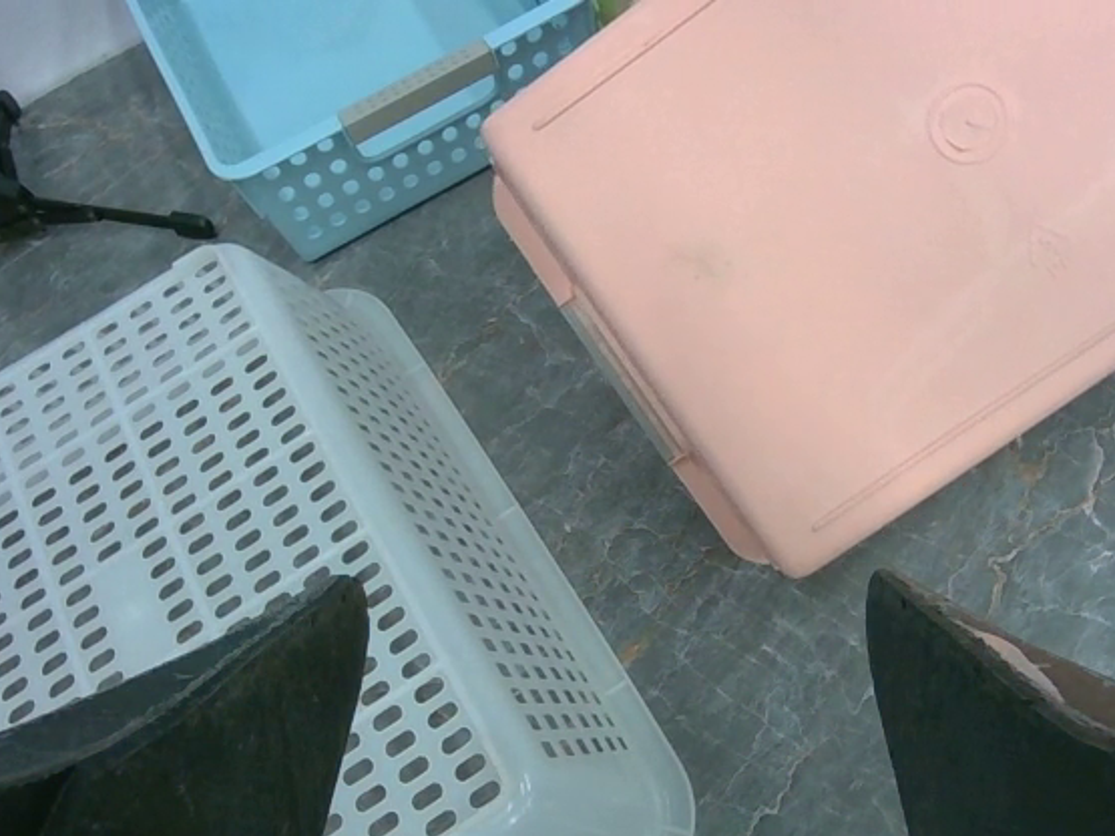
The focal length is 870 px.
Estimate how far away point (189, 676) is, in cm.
9.8
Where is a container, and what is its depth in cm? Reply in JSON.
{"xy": [872, 212], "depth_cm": 27.1}
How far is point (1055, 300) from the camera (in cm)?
26.9
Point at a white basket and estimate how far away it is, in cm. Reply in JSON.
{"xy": [221, 451], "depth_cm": 32.4}
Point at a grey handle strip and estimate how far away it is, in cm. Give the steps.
Pixel: (457, 69)
Opposite edges: (345, 128), (493, 52)
Size in pixels = √((493 - 345)² + (128 - 52)²) = 166 px
Physical size ≈ 8.0 cm
Depth = focal length × physical size / size in pixels = 870 × 8.0 / 166 = 41.9 cm
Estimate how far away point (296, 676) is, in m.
0.12
